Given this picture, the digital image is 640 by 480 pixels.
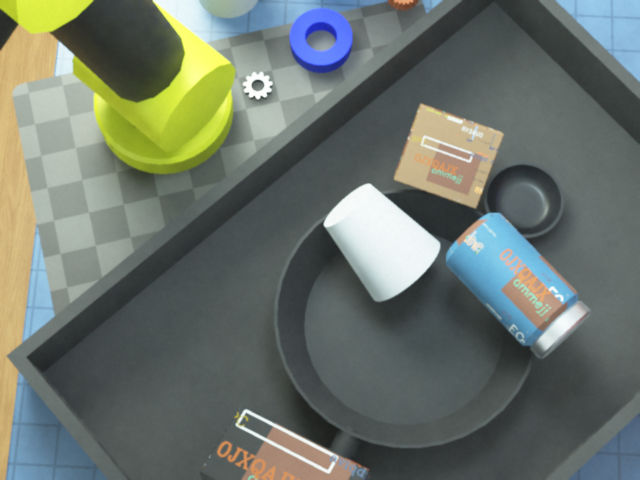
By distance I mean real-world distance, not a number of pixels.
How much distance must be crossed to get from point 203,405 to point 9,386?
0.720 m

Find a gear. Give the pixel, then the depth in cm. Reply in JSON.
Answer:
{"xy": [261, 93], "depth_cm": 127.8}

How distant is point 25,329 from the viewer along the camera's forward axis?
1.217 m

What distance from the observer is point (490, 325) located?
1211mm

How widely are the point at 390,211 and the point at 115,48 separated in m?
0.296

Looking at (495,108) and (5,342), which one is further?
(5,342)

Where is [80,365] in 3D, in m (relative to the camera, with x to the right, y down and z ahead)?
(-0.222, 0.116, 1.204)

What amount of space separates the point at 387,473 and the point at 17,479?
0.335 metres

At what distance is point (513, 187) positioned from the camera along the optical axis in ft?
4.100

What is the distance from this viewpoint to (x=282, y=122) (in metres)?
1.277

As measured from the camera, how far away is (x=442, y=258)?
4.033 feet

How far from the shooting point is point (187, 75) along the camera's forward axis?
44.62 inches

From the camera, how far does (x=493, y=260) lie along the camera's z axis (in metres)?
1.119

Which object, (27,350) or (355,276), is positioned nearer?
(27,350)

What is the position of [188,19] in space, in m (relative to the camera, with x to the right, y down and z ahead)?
(-0.133, -0.222, 1.309)

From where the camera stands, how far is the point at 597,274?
4.031 ft

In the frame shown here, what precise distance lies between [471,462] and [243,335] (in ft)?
0.786

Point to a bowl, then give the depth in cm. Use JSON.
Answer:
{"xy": [525, 197], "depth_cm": 124.7}

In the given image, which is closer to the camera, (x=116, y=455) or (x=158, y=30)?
(x=158, y=30)
